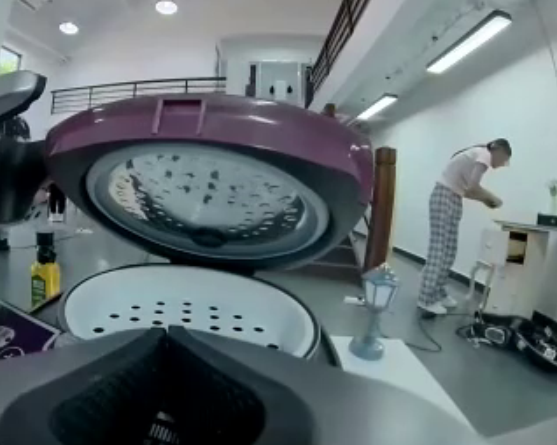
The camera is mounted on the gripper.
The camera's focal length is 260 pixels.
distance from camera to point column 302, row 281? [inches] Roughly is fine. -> Approximately 100 in.
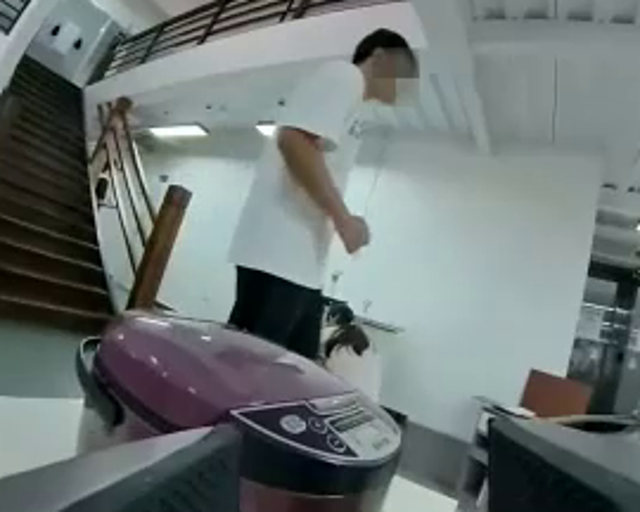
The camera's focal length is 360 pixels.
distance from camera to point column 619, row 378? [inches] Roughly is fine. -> Approximately 150 in.
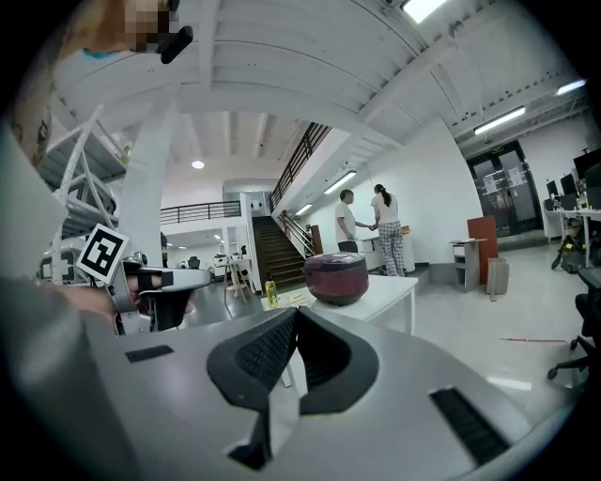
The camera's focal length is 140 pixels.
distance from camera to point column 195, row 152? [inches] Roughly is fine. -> Approximately 211 in.
